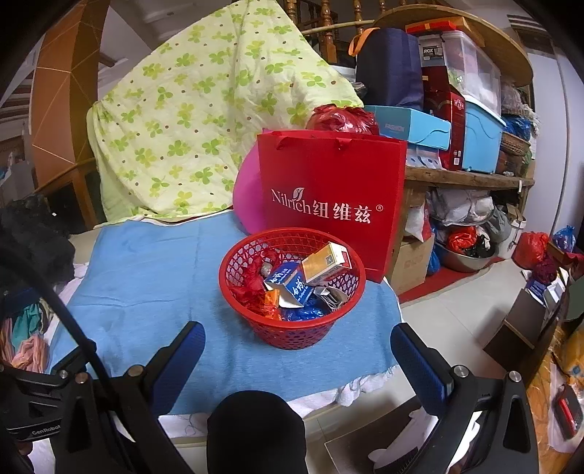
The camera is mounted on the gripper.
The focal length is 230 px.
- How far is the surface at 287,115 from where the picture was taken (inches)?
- Somewhere near 29.4 inches.
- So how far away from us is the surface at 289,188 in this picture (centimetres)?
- It's roughly 49.3 centimetres from the lens.
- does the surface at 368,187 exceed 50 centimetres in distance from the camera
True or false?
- false
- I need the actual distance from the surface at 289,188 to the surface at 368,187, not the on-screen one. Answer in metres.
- About 0.179 metres apart.
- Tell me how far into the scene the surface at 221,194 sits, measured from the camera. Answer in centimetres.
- 107.3 centimetres from the camera.
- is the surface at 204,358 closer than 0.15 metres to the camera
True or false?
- false
